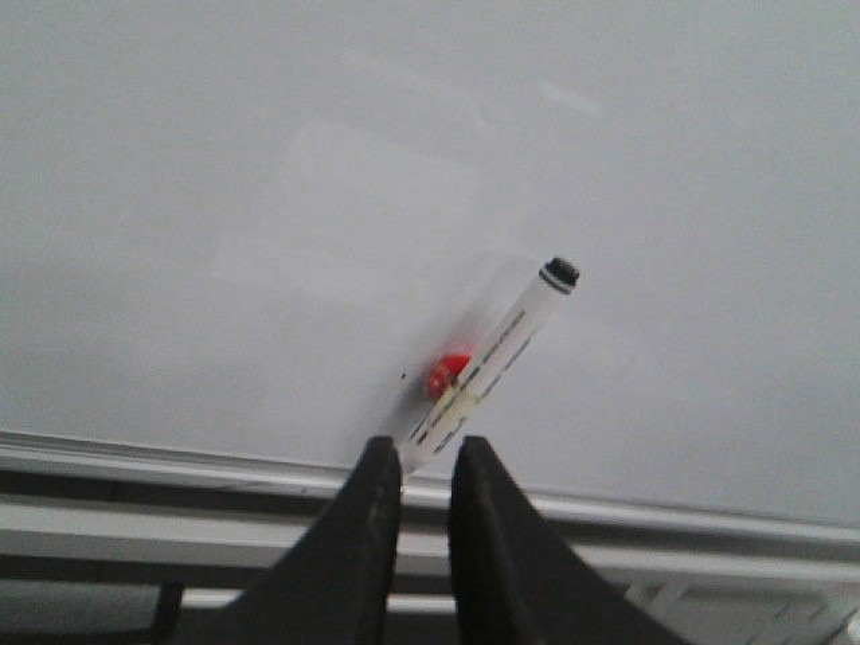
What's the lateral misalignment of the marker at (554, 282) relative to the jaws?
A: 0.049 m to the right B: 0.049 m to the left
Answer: A
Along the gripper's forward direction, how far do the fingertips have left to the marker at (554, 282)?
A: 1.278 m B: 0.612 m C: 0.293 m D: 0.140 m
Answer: D
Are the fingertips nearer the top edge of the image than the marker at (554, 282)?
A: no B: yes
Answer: A
